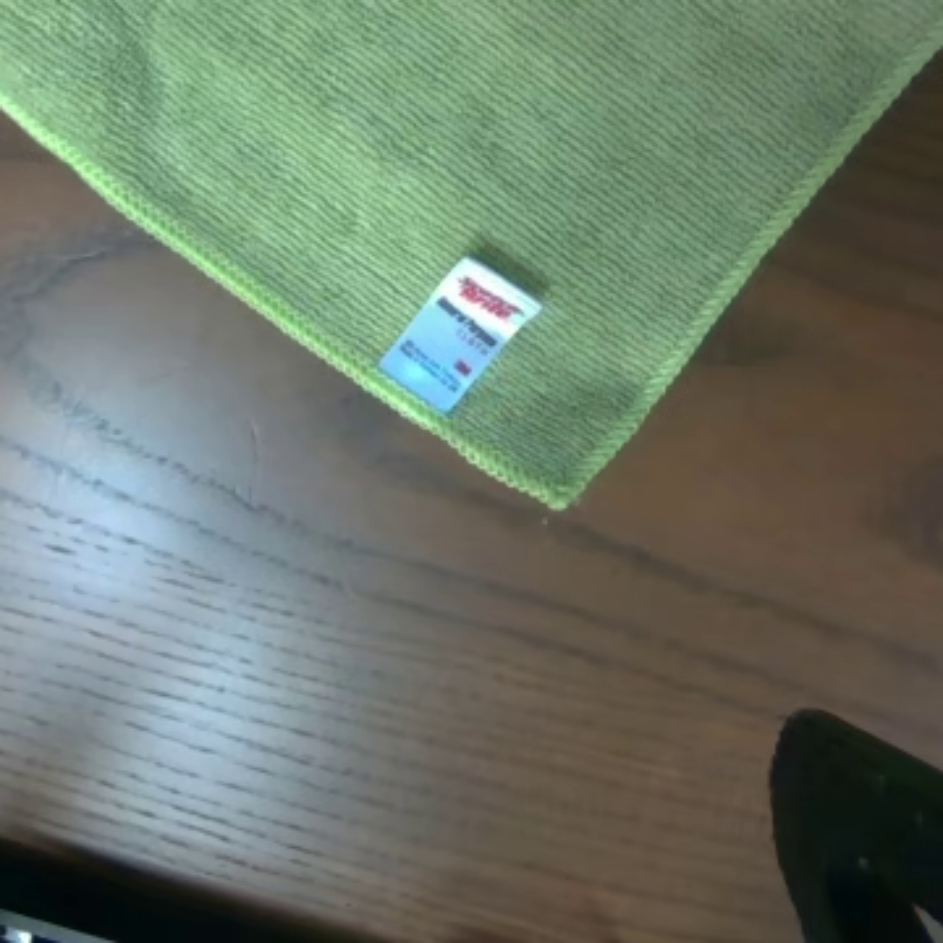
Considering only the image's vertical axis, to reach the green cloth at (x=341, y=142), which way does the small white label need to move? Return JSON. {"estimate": "up"}
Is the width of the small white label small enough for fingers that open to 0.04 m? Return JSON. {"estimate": true}
